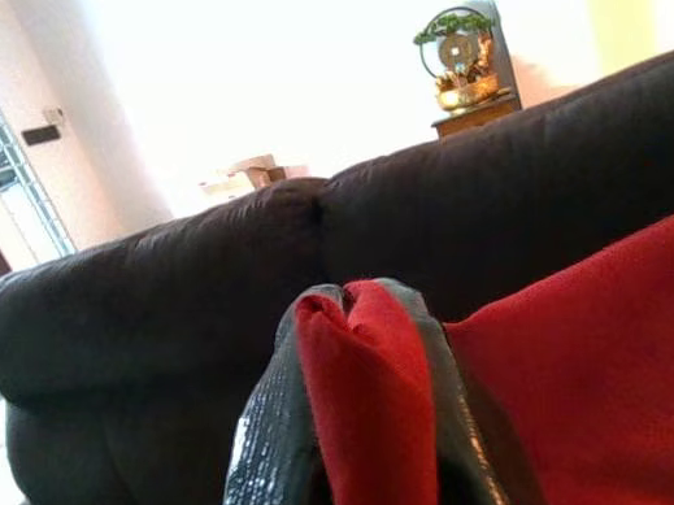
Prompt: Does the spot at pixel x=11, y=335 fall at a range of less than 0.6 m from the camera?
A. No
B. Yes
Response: A.

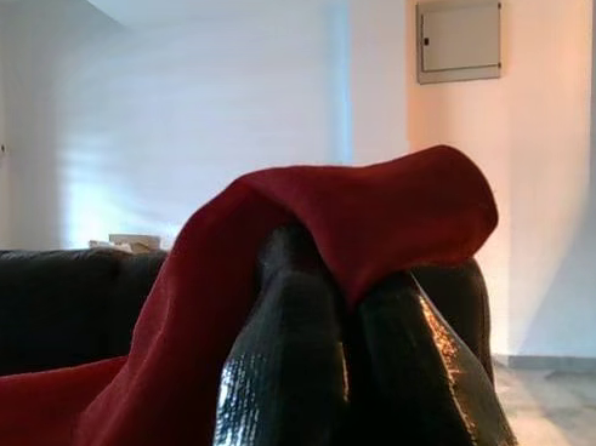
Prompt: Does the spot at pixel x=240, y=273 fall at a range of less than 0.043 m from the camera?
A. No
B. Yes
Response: A.

